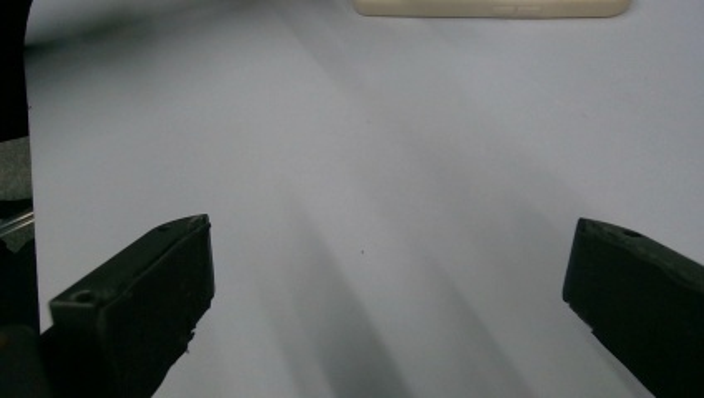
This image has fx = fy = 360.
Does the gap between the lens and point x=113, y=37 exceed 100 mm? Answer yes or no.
Yes
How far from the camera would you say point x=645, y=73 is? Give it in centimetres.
About 18 cm
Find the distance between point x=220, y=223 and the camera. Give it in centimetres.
About 17 cm
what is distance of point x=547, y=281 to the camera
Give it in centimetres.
About 13 cm
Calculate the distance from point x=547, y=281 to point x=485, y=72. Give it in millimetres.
About 118 mm
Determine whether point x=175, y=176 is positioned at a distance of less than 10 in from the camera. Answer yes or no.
Yes
